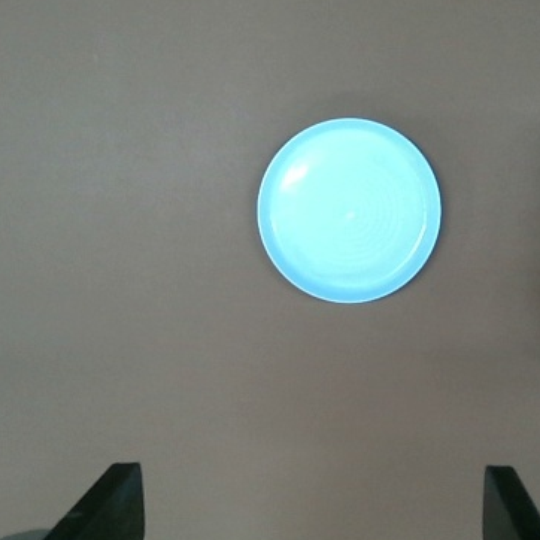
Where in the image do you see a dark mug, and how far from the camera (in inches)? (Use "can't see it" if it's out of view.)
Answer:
can't see it
the empty light blue plate at (349, 209) how wide
Reply in plain English. (Use "can't see it" if it's out of view.)
Answer:
Just about 7.4 inches.
